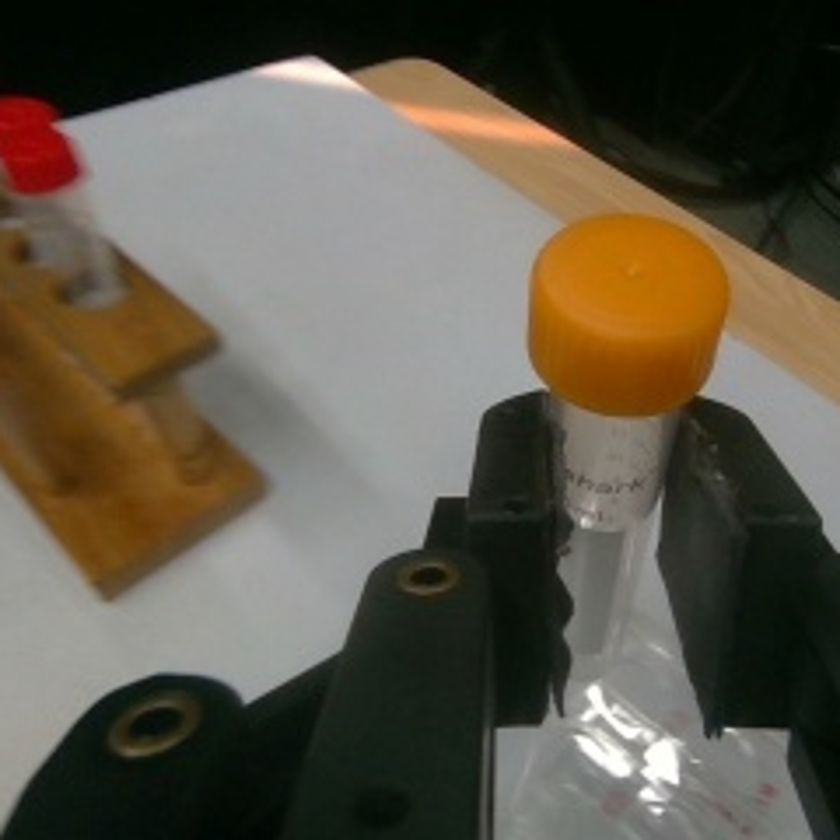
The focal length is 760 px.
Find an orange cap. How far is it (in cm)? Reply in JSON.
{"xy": [631, 292], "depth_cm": 6.4}
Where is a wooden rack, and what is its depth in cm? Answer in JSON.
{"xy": [54, 376], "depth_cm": 31.4}
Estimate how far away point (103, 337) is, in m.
0.232
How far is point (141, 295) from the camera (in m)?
0.246
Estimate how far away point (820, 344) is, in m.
0.414
